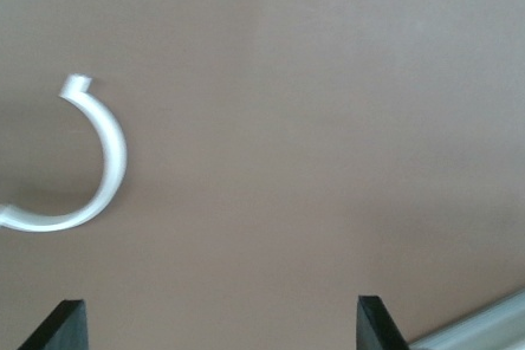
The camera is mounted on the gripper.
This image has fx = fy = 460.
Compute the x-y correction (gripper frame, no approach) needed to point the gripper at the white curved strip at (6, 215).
Left by 25.8 centimetres, down by 5.4 centimetres
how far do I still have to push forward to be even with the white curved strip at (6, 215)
32.6 centimetres
